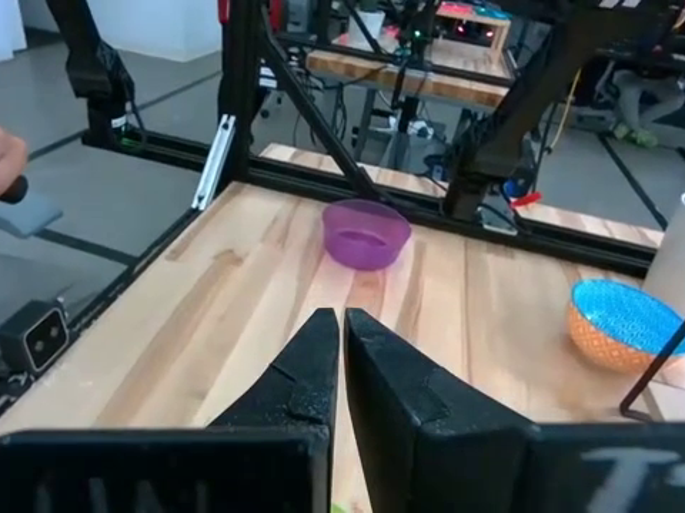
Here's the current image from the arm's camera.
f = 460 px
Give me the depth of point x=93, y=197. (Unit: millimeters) Its depth is about 2280 millimeters.
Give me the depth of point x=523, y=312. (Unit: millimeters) Its depth is about 584 millimeters.
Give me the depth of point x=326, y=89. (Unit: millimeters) Its depth is about 1735 millimeters.
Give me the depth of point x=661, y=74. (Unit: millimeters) Its depth is about 4402 millimeters.
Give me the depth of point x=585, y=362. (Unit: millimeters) Its depth is about 529 millimeters.
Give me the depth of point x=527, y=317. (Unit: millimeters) Its depth is about 580 millimeters.
